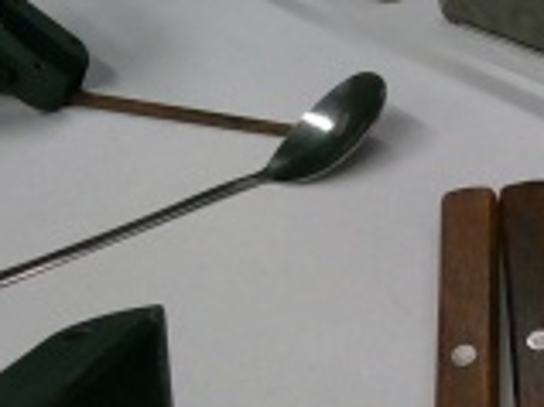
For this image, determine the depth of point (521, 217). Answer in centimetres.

Estimated at 19.2 centimetres.

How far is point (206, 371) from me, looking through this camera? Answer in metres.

0.205 metres.

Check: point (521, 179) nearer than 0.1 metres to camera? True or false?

False

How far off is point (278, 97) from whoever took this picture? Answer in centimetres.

31.3 centimetres.

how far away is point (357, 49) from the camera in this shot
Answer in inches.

12.8 inches.

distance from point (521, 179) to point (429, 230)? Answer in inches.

Around 1.3 inches.

